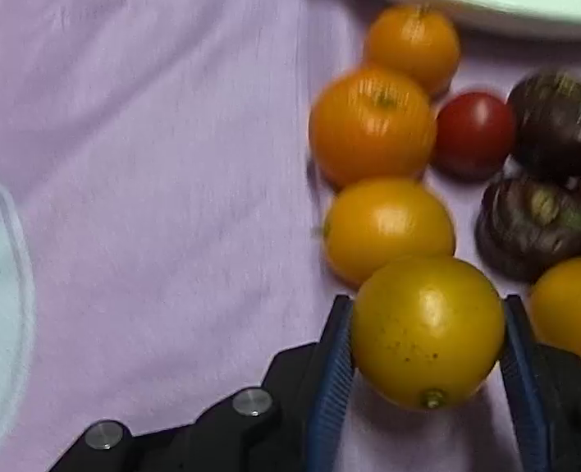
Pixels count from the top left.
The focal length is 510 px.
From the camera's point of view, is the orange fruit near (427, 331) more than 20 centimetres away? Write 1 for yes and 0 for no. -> 0
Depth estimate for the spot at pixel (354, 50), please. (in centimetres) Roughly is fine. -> about 22 centimetres
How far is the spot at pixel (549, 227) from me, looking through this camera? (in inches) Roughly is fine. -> about 6 inches
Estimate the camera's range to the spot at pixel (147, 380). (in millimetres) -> about 151 millimetres
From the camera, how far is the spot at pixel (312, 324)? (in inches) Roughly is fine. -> about 6 inches
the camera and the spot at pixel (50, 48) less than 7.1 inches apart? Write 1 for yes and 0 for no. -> 0
